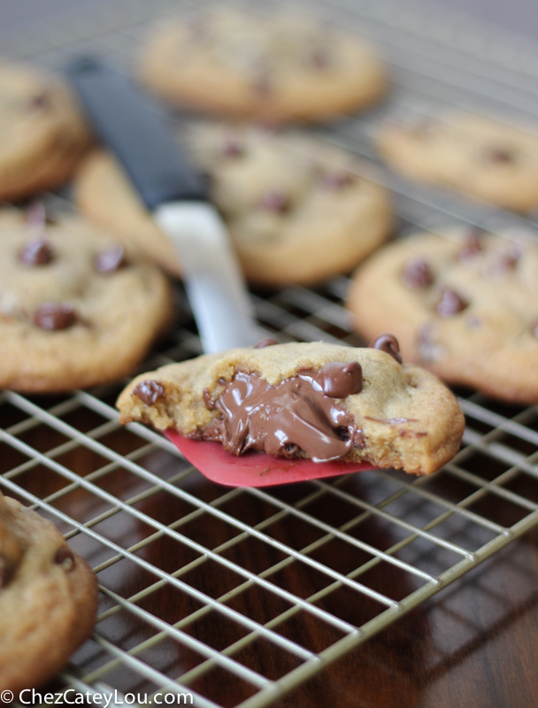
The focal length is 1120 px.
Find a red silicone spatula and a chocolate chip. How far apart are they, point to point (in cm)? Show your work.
Red silicone spatula: at (195, 256), depth: about 32.5 cm
Chocolate chip: at (55, 316), depth: about 30.5 cm
Gap across the image: about 4.1 cm
Depth gap = 32.5 - 30.5 = 2.0 cm
Straight-line distance = sqrt(gap across the image^2 + depth gap^2) = sqrt(4.1^2 + 2.0^2) = 4.6 cm
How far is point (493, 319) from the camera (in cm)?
31.4
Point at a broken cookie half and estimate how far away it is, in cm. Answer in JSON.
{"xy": [306, 404], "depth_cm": 26.4}
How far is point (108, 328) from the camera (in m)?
0.315
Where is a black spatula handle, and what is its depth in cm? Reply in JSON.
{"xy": [135, 134], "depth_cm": 35.7}
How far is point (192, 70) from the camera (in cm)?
43.5
